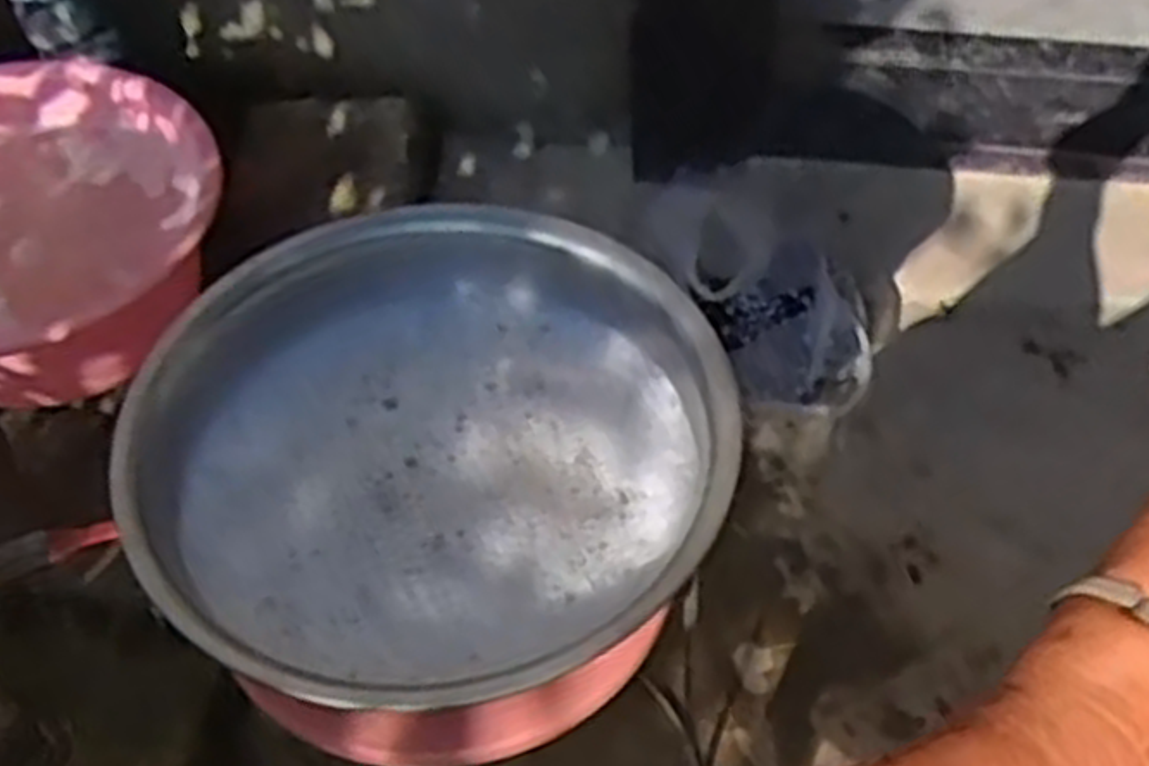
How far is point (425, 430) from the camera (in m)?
0.749
